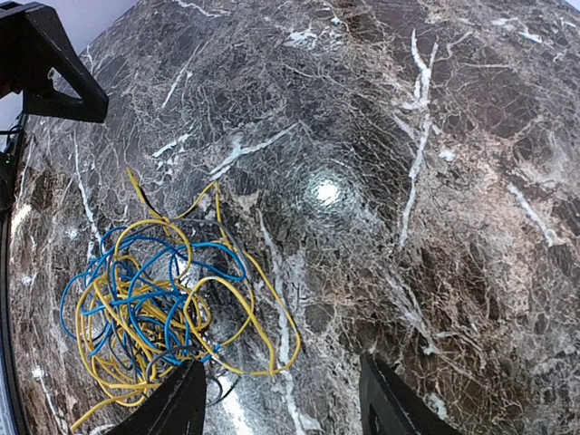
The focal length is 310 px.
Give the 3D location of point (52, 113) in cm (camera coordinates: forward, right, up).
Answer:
(13.7, -13.1, 5.9)

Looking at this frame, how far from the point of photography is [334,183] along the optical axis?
0.180 m

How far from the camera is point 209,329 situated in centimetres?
17.9

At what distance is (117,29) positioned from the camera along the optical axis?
0.412 metres

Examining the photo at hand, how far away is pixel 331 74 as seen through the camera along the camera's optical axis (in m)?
0.207

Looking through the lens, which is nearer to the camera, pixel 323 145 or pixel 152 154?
pixel 323 145

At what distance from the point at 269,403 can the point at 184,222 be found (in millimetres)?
132

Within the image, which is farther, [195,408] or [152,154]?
[152,154]

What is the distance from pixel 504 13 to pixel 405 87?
0.131 metres

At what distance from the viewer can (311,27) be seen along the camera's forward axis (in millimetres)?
233

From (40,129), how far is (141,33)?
9.60 inches

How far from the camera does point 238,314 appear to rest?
0.576 feet

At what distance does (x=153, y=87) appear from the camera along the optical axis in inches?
11.33

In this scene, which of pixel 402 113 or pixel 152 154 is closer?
pixel 402 113

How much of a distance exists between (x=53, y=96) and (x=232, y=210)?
0.137 m

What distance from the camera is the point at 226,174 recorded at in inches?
8.32

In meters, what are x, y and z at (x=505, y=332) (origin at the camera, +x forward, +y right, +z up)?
(0.120, 0.112, -0.057)
